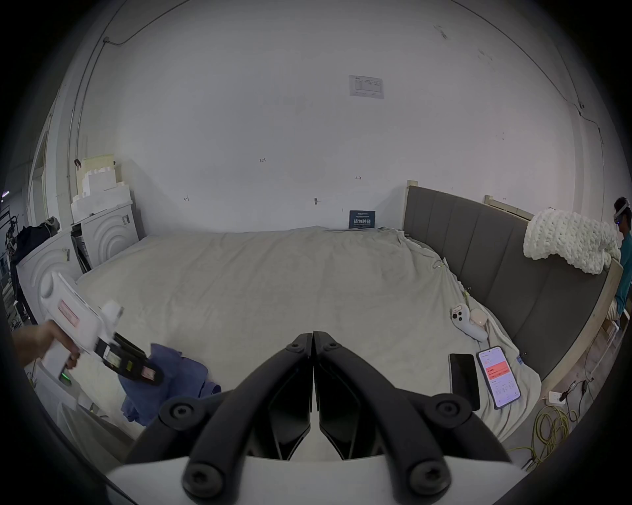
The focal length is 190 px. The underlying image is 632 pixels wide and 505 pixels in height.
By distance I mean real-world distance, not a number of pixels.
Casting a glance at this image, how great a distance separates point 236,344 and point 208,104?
1.46m

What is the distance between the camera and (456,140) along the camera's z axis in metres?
0.96

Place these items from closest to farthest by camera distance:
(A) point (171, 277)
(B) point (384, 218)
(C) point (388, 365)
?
(C) point (388, 365), (A) point (171, 277), (B) point (384, 218)

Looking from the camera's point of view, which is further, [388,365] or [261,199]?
[261,199]

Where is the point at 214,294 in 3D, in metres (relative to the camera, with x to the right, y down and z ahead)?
(-0.342, 0.139, 0.559)

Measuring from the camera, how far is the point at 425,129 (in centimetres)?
95.6

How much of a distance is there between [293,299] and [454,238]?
0.64 meters

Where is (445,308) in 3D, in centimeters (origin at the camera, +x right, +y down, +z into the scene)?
(38.4, 16.6, 45.7)

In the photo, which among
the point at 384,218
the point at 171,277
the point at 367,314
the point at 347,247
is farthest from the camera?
the point at 384,218

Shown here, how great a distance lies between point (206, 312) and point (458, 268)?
2.871ft

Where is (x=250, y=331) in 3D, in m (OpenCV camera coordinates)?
(-0.168, 0.202, 0.435)

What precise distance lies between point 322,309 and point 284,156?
0.98m

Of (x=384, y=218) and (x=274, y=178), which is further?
(x=384, y=218)

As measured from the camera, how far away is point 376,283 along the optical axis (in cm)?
60.2

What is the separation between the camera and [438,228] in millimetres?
718

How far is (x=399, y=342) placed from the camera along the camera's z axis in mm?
387

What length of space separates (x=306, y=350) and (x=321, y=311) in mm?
437

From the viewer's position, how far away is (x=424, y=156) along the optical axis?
104.0 centimetres

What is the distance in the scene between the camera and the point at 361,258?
0.77 metres

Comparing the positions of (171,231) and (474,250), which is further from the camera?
(171,231)

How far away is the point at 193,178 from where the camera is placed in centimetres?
110.7

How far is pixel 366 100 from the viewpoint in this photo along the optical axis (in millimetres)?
905

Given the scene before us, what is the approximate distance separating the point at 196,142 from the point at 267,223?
2.673ft
